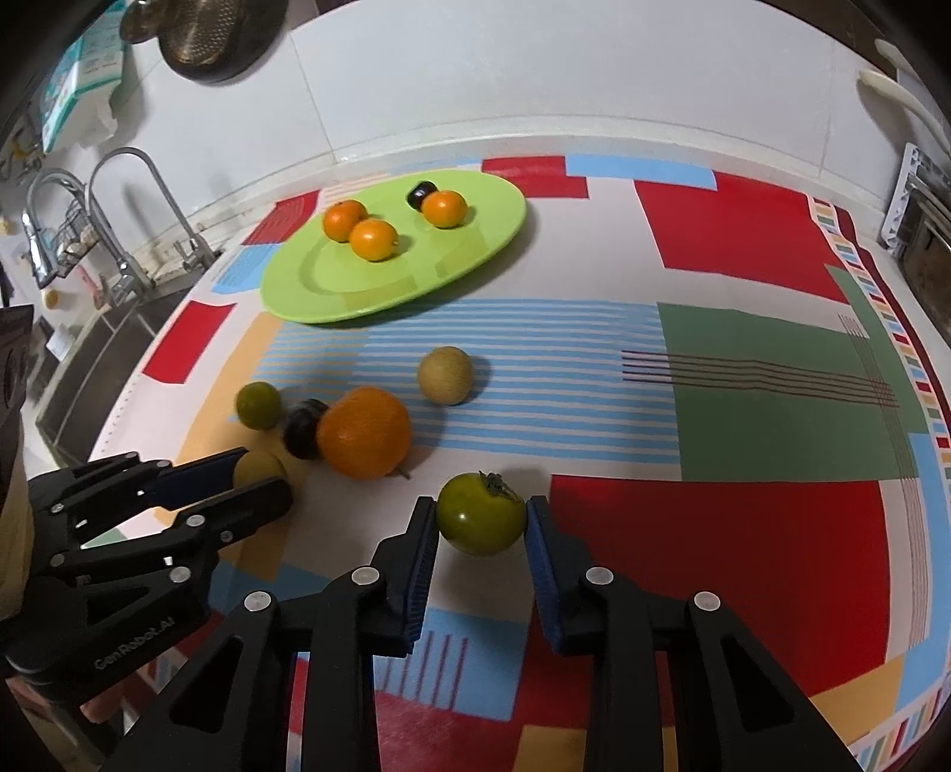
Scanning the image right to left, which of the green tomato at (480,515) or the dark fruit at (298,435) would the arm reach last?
The dark fruit.

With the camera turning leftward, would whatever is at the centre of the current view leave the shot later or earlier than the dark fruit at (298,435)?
Earlier.

